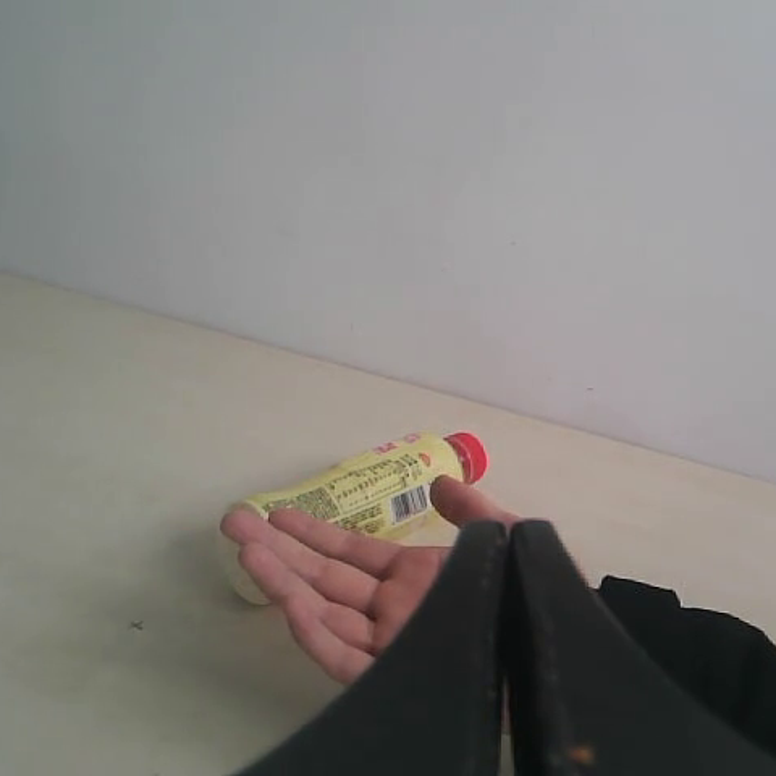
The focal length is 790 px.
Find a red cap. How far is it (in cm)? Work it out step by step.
Position in the image: (471, 453)
Endpoints: (459, 432), (480, 477)
Size in the image = √((480 − 459)² + (477 − 432)²) = 50 px
Actual size ≈ 3.9 cm
Depth = focal length × actual size / size in the image = 790 × 3.9 / 50 = 61.6 cm
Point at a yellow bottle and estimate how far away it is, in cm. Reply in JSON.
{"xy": [374, 493], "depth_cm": 52.0}
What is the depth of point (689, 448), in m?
0.725
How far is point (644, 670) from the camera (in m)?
0.078
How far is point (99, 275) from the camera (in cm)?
85.1
